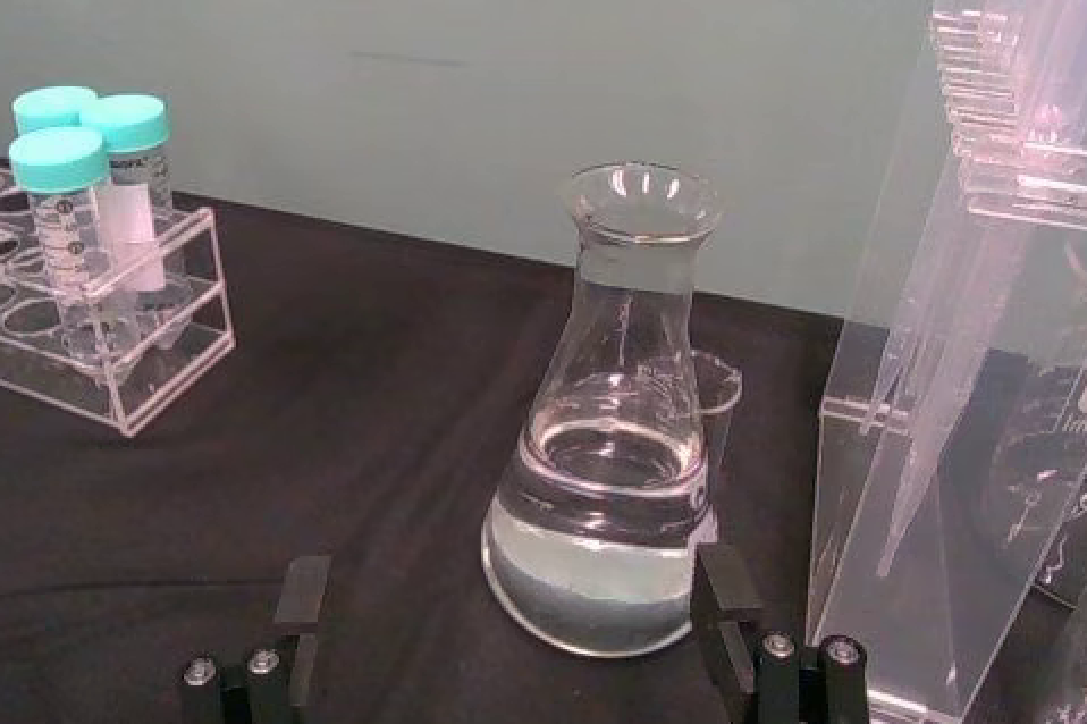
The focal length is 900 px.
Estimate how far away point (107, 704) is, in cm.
27.9
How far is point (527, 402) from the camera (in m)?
0.407
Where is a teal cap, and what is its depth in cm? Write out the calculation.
Pixel: (55, 160)
Edges: (11, 168), (105, 152)
Apparent span = √((105 - 11)² + (168 - 152)²) = 95 px
Physical span ≈ 3.3 cm
Distance from the camera = focal length · physical span / apparent span = 900 · 3.3 / 95 = 31.3 cm
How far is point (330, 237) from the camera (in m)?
0.532
